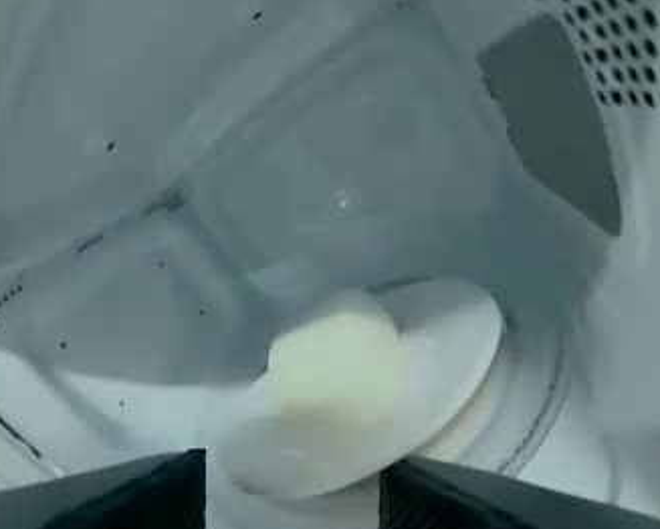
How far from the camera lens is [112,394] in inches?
7.01

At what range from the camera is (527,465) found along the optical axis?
3.43 inches

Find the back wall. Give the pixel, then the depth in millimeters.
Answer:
(319, 168), 272 millimeters

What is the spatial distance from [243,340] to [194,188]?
17.1cm

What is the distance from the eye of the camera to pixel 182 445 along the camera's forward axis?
0.638 feet

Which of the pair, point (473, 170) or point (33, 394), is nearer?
point (33, 394)

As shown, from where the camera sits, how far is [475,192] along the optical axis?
241 mm

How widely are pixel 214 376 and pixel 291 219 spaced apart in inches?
6.66

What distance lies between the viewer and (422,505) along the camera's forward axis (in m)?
0.062

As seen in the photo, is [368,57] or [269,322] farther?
[269,322]

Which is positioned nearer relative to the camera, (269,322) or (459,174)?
(459,174)

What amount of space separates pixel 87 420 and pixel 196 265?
0.189 m

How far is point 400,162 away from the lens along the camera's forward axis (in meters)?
0.250

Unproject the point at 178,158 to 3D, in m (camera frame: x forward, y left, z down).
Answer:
(0.264, 0.141, -0.104)

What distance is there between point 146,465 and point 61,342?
0.553ft

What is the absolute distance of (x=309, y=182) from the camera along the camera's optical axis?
0.280 meters

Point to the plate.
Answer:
(449,342)

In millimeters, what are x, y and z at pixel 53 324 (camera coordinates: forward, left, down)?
(159, 190, 37)

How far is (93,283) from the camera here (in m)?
0.203
